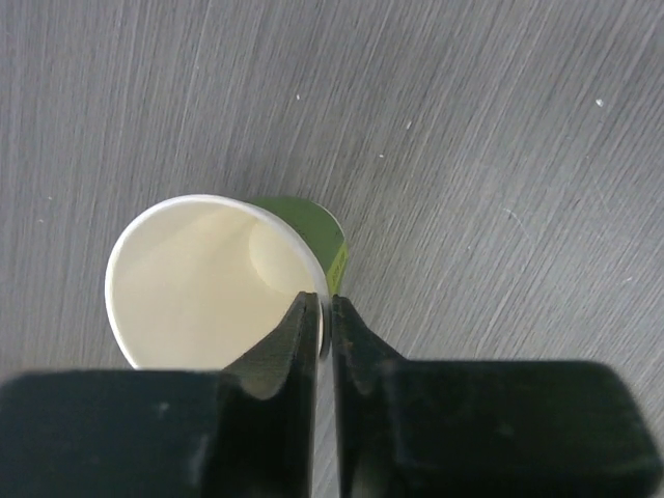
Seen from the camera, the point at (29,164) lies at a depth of 0.285 m.
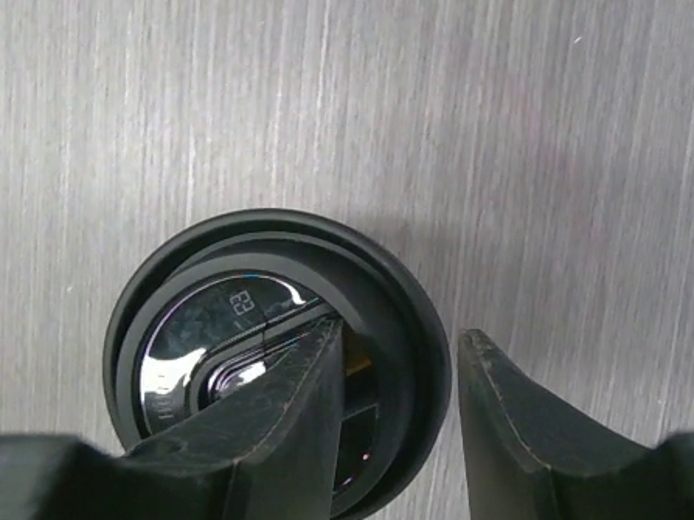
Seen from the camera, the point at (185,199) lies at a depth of 0.269 m.
